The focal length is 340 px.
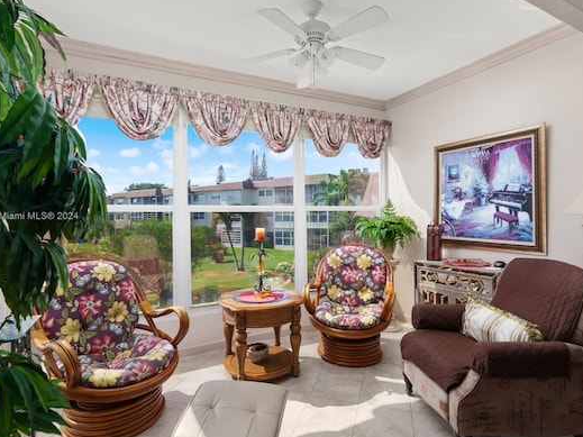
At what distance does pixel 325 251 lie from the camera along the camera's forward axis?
4171mm

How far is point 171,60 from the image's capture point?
315 cm

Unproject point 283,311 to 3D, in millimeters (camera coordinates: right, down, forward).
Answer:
(-62, 752, 2737)

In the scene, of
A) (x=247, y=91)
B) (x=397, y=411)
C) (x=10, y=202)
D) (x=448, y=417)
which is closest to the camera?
(x=10, y=202)

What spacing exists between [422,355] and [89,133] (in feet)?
10.7

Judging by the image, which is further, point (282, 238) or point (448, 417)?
point (282, 238)

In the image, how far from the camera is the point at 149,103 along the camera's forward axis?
307 centimetres

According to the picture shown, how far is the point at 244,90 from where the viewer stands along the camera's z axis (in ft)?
11.6

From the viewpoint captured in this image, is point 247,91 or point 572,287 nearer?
point 572,287

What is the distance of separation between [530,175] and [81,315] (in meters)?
3.69

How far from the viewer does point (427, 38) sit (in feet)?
8.98

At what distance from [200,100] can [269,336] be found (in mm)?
2549

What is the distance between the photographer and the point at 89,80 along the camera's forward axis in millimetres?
2851

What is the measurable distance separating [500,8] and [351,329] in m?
2.65

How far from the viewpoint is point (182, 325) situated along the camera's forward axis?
2.44 m

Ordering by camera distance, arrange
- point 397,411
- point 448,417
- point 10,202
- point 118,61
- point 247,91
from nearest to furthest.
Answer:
point 10,202 < point 448,417 < point 397,411 < point 118,61 < point 247,91

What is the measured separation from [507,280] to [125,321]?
281cm

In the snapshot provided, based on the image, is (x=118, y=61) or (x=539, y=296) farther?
(x=118, y=61)

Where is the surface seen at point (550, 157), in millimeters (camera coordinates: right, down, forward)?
(2120, -496, 2741)

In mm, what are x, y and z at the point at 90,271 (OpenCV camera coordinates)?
(-1486, 390, 2517)

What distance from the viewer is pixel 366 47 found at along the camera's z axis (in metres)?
2.89

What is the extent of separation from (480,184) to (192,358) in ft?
10.6

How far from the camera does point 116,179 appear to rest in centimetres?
317
